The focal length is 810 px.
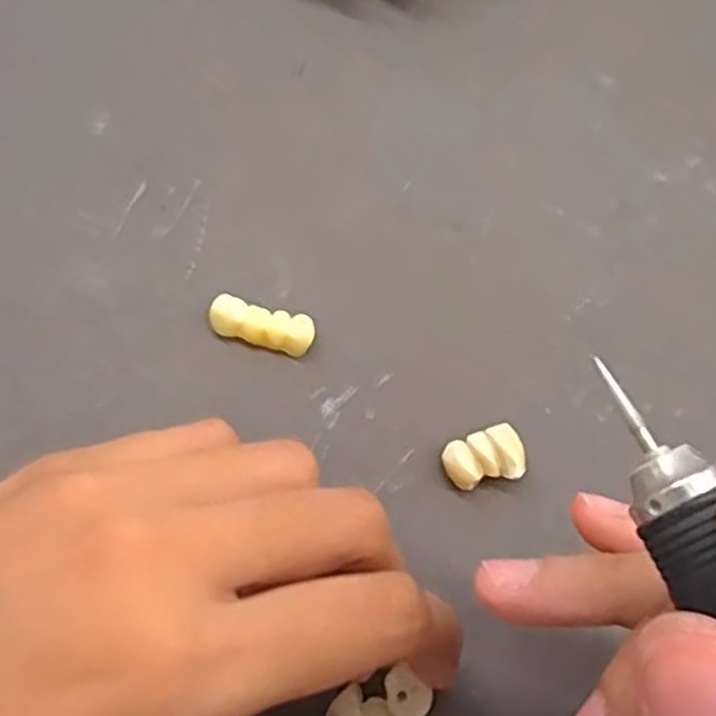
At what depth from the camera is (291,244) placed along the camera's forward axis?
0.751 feet

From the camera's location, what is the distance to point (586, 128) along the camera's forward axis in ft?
0.782

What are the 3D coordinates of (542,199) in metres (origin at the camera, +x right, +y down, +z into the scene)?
(0.053, -0.046, 0.230)

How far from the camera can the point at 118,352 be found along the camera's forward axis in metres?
0.219

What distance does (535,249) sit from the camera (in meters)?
0.226

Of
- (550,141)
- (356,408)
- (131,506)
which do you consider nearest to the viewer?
(131,506)

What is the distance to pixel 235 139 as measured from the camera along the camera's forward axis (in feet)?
0.783

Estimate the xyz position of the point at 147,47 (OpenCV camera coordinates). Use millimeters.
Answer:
(-65, -96, 248)

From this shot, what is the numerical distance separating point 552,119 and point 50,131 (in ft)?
0.489

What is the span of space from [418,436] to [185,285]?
7.7cm

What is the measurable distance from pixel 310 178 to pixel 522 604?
0.142 m

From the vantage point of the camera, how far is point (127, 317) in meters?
0.222

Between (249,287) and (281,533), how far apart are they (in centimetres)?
8.8

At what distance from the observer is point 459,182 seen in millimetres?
232

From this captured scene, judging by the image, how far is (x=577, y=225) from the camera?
0.229 m

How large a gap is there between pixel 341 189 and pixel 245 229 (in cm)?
3.0

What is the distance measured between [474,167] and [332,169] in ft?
0.137

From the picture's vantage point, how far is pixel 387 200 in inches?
9.16

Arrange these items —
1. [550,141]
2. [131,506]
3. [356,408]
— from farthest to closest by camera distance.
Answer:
[550,141] → [356,408] → [131,506]

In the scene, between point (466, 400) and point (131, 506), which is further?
point (466, 400)

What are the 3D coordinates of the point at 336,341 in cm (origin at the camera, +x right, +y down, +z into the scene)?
(-0.6, -0.5, 21.8)

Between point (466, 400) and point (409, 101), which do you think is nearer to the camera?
point (466, 400)
